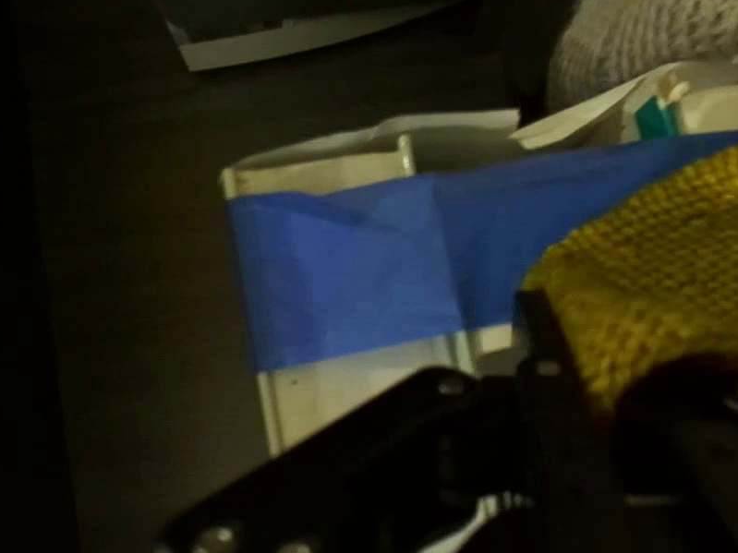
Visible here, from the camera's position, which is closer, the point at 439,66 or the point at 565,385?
the point at 565,385

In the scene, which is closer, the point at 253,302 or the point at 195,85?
the point at 253,302

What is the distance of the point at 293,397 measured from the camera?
0.665 ft

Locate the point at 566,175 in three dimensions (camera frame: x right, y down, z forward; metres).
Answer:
(0.058, -0.029, 0.193)

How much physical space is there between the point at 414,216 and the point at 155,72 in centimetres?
32.7

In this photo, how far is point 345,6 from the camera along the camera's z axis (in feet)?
1.37

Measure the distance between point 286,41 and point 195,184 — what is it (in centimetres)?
10.9

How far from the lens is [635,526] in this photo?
8.4 centimetres

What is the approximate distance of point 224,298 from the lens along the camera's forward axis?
1.435 feet

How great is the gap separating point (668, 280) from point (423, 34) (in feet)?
1.21

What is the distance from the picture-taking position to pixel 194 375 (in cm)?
43.1

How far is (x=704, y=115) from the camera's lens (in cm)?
19.5

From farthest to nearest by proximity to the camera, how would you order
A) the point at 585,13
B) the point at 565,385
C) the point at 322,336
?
the point at 585,13 → the point at 322,336 → the point at 565,385

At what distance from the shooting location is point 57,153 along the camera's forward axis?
0.45 m

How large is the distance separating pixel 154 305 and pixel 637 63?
32.3 cm

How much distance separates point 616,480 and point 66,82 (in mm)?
460

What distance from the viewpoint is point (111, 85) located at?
457mm

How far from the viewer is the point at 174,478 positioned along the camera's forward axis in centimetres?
42.4

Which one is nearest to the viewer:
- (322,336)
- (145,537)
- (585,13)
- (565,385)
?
(565,385)

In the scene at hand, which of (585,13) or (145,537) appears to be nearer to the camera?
(585,13)

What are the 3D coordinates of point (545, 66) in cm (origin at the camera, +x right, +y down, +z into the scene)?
(10.2, -12.2, 38.4)

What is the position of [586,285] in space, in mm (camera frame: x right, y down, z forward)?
(46, 2, 141)

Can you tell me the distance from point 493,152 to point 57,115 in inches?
13.61
